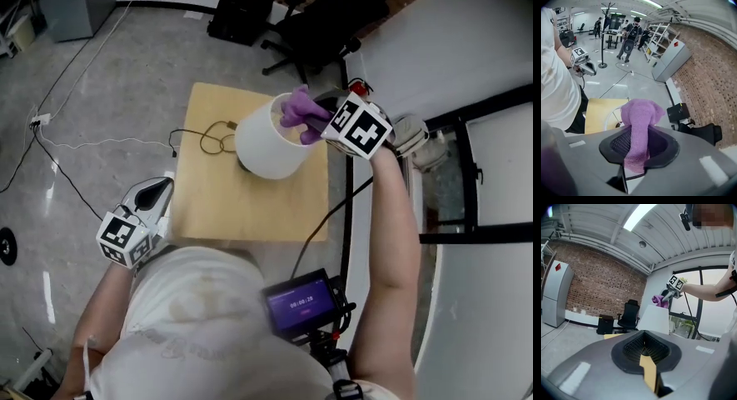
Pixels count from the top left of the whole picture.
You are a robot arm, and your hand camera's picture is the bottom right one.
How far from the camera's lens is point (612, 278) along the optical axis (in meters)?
1.78

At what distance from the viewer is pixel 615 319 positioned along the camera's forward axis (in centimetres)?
196.0

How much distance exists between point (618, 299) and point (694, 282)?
243.9cm

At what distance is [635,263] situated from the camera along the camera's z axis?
6.052 feet

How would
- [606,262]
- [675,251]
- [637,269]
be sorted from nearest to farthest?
1. [675,251]
2. [606,262]
3. [637,269]

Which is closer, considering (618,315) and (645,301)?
(618,315)

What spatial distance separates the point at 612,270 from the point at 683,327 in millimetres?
2810

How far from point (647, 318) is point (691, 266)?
2.12 m

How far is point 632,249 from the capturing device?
5.380 ft

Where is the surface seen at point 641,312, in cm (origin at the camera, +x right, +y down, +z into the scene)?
(11.4, 41.4, 232.5)

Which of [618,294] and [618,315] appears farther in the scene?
[618,294]

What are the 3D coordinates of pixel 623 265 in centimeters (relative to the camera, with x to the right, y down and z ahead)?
(-59.4, -137.6, 192.3)

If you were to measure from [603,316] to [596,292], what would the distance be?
766 mm

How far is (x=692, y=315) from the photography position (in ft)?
3.59

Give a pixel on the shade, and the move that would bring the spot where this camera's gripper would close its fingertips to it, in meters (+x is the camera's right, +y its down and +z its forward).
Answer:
[654,318], offset (0.073, 0.041, 0.202)

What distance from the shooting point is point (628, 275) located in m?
2.08

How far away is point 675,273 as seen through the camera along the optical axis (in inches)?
68.72

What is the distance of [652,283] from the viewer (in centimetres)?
224.4
